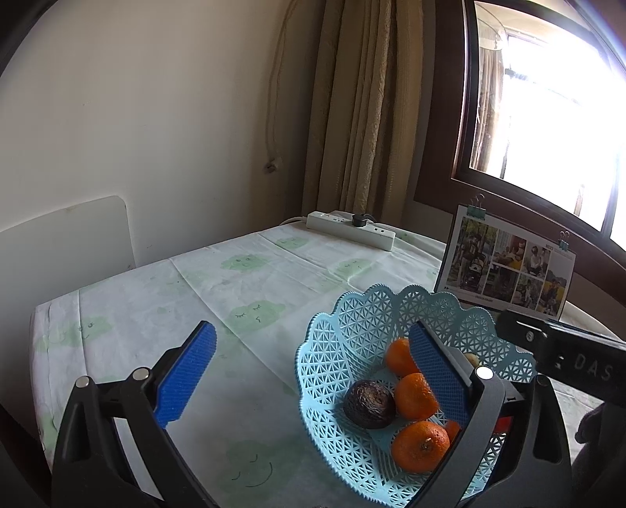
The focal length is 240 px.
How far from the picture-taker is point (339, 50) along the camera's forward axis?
603 mm

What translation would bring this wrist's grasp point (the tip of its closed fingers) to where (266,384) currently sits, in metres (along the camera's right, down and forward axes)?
(-0.035, 0.069, 0.042)

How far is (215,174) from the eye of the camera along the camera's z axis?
622 millimetres

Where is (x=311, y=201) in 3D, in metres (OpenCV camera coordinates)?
(0.002, -0.198, 0.849)

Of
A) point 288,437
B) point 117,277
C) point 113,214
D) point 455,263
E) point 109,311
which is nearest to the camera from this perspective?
point 288,437

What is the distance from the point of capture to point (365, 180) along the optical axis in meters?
0.708

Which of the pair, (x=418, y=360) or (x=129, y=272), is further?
(x=129, y=272)

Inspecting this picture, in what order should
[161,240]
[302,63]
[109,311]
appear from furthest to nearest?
1. [302,63]
2. [161,240]
3. [109,311]

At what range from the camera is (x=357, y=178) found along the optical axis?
723mm

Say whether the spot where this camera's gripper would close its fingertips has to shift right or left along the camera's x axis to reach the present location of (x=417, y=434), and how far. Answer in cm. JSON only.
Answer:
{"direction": "right", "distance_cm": 6.7}

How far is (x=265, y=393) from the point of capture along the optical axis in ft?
0.541

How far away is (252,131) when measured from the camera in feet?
2.139

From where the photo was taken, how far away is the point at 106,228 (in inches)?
16.64

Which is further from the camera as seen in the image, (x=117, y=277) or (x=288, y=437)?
(x=117, y=277)

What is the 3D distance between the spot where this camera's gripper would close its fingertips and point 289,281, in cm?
18.8

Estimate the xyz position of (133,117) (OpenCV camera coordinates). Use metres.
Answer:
(-0.414, -0.325, 0.377)

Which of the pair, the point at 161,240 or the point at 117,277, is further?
the point at 161,240

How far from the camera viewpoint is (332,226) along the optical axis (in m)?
0.491

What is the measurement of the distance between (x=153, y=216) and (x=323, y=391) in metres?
0.596

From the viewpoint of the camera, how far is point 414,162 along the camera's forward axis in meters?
0.746

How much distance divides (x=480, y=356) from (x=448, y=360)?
176 millimetres

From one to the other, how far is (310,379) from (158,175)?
23.34 inches

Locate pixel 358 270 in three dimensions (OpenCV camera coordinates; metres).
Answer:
(0.074, 0.022, 0.367)

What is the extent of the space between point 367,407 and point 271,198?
0.758m

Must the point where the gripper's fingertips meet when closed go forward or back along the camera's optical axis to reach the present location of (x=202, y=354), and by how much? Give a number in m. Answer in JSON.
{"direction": "back", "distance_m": 0.039}

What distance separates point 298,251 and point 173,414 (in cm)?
34.7

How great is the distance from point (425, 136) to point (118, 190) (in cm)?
93.3
